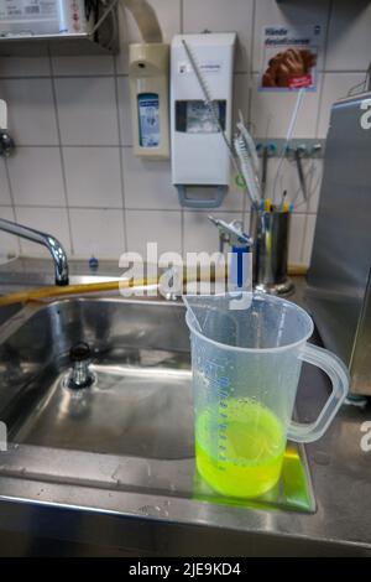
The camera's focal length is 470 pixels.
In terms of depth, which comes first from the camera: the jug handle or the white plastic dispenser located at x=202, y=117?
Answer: The jug handle.
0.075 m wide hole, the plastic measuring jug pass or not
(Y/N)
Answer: N.
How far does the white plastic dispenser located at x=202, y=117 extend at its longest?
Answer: 0.318 m.
